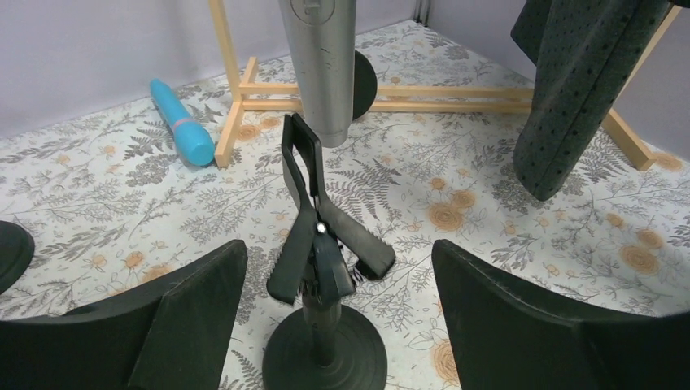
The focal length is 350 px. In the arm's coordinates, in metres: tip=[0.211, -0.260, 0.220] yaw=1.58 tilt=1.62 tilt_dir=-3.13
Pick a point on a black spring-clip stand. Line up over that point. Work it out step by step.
Black spring-clip stand: pixel (324, 353)
Spot straight below the gripper: (340, 257)
Offset right in the picture: about -0.010 m
Offset up in the picture: about 0.011 m, after correcting for the viewing angle (in raw pixels, the point is below the landing spot)
Picture right, in the arm's axes = (cos(yaw), sin(yaw)) = (cos(1.58), sin(1.58)) = (-0.009, 1.000)
Picture up, in the arm's axes = (-sin(yaw), cos(yaw)) = (-1.000, -0.009)
Move = offset right * picture right + offset up * picture up = -0.010 * (-0.009, 1.000) + 0.011 * (-1.000, -0.009) = (-0.011, -0.010) m
New position = tip + move = (0.211, -0.260) + (-0.011, -0.010) = (0.200, -0.270) m
Distance to move = sqrt((-0.011)^2 + (-0.010)^2) = 0.015 m
Lined up to begin with (within 0.02 m)? 0.015 < 0.02, so yes
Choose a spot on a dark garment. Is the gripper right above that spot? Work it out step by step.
Dark garment: pixel (576, 83)
Spot straight below the gripper: (340, 257)
Offset right in the picture: about 0.212 m
Offset up in the picture: about 0.204 m
Picture right, in the arm's axes = (cos(yaw), sin(yaw)) = (cos(1.58), sin(1.58)) = (-0.009, 1.000)
Picture up, in the arm's axes = (-sin(yaw), cos(yaw)) = (-1.000, -0.009)
Move = offset right * picture right + offset up * picture up = 0.212 * (-0.009, 1.000) + 0.204 * (-1.000, -0.009) = (-0.206, 0.210) m
New position = tip + move = (0.211, -0.260) + (-0.206, 0.210) = (0.005, -0.050) m
Distance to move = sqrt((-0.206)^2 + 0.210^2) = 0.294 m
Lined up (within 0.02 m)? 0.294 >= 0.02, so no
